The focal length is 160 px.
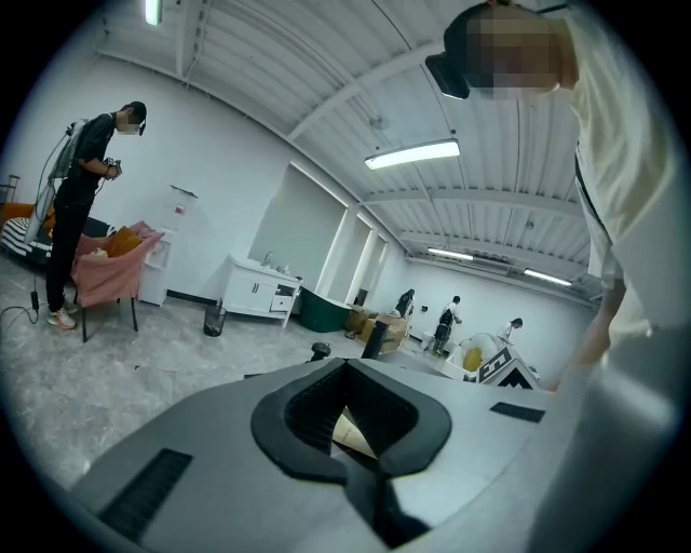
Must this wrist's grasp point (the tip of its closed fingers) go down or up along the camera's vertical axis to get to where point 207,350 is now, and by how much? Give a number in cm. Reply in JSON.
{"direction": "down", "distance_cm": 64.5}

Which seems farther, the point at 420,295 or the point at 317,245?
the point at 420,295

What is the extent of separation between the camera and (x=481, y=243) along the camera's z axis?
3.04 meters

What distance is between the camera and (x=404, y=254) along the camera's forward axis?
5115mm

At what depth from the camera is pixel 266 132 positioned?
188.7cm

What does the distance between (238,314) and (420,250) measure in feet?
16.02

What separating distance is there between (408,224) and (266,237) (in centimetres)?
331.9

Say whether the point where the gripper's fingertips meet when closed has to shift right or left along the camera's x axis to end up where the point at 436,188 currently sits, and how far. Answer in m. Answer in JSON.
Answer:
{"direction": "right", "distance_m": 1.470}

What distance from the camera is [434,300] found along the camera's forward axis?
15.043 feet

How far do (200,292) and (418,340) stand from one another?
540.7 centimetres

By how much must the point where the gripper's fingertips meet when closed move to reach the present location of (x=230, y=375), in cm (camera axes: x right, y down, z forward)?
(-96.5, 77.0, 93.7)

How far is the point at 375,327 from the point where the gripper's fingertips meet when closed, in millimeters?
479

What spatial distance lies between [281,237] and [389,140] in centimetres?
215.5

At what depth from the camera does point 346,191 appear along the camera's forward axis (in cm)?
330.0

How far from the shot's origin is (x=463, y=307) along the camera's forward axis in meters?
4.04

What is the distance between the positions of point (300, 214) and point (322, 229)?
564 millimetres

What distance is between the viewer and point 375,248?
4457mm

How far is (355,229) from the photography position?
384.7cm

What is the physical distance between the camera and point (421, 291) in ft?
15.98

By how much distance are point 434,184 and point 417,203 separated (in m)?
0.69

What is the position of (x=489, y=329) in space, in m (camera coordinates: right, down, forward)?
(3.879, 1.479, 3.450)

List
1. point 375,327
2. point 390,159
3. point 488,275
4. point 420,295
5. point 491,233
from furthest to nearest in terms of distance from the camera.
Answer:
point 420,295 → point 488,275 → point 491,233 → point 390,159 → point 375,327

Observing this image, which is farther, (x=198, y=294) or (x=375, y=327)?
(x=198, y=294)

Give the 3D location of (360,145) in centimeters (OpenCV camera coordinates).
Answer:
(19.8, -192.3, 201.4)

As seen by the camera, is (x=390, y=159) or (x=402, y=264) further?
(x=402, y=264)

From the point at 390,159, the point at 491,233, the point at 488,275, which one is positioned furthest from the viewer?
the point at 488,275

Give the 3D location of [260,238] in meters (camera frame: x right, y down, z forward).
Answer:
(-1.364, -0.596, 2.374)
